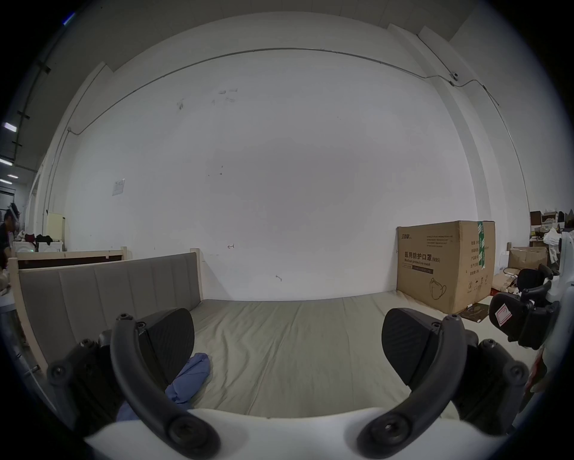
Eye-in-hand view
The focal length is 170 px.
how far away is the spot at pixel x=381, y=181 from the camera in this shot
1.185 metres.
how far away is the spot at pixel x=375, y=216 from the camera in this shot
1.177 metres.
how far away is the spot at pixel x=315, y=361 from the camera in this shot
0.474 metres.
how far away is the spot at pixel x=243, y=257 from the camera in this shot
1.163 metres.
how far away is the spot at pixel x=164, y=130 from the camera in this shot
1.215 metres.
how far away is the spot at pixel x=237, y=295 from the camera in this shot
1.148 metres.
